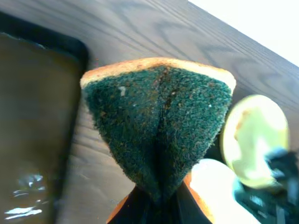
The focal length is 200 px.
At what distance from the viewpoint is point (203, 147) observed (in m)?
0.067

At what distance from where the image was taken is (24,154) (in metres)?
0.243

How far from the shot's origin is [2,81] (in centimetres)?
24.6

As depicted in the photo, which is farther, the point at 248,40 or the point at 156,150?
the point at 248,40

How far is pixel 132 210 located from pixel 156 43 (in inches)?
13.53

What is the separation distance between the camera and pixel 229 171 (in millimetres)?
367

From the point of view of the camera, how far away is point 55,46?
0.904ft

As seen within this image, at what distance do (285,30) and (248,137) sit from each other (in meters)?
0.289

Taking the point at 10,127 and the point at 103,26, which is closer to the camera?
the point at 10,127

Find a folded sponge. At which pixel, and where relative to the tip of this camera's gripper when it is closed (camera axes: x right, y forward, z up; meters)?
(158, 124), offset (-0.001, -0.026, 0.030)

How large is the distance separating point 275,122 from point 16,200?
465 millimetres

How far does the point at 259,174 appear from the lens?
402mm

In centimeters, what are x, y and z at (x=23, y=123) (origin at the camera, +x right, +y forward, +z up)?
(-15.1, 24.8, -1.4)

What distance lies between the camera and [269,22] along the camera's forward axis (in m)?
0.452

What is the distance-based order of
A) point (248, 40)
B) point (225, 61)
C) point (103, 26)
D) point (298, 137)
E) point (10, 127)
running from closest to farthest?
point (10, 127) → point (103, 26) → point (225, 61) → point (248, 40) → point (298, 137)

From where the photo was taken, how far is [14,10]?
26.8 cm

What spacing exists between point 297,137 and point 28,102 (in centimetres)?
65.5

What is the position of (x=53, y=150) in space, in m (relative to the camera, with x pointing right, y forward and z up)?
(-0.120, 0.258, -0.049)
